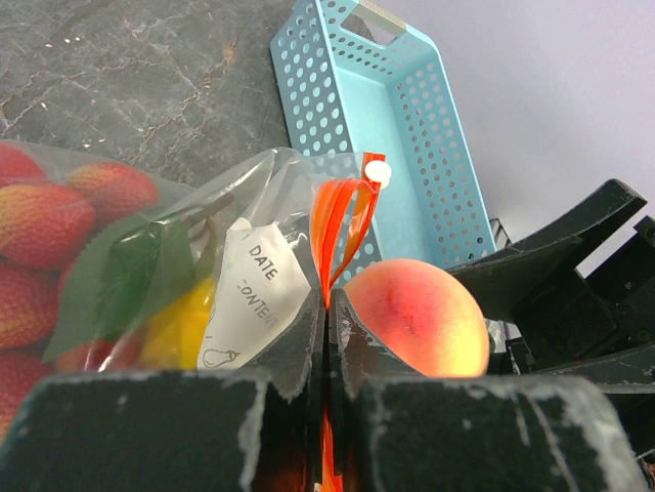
<question>Judge whether pixel <333, 356> lies more than 0.038 meters away from the camera.</question>
<answer>Yes.</answer>
<question>Please report the distance between the lens and pixel <445, 369>. Measure in meters.</question>
<answer>Around 0.144 meters.</answer>
<question>Please report the distance between the lens and pixel <62, 258>. Measure in meters.</question>
<answer>Around 0.192 meters.</answer>
<question>What depth does the camera see pixel <432, 132> at (meters)?</question>
<answer>Around 0.494 meters.</answer>
<question>Determine whether pixel <253, 362> is located at a distance greater than 0.04 meters from the camera.</question>
<answer>Yes.</answer>
<question>From where this photo was taken, how far away is pixel <409, 397> (meters)?</question>
<answer>Around 0.032 meters.</answer>
